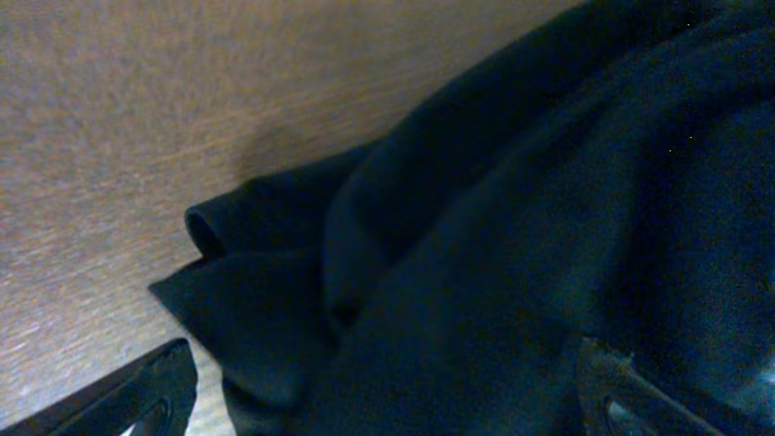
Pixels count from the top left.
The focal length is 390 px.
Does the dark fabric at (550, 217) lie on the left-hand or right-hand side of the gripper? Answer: right
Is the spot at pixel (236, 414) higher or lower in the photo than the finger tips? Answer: lower
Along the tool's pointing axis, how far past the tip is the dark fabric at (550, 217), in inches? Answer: 2.6 in
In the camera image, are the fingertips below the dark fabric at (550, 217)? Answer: yes
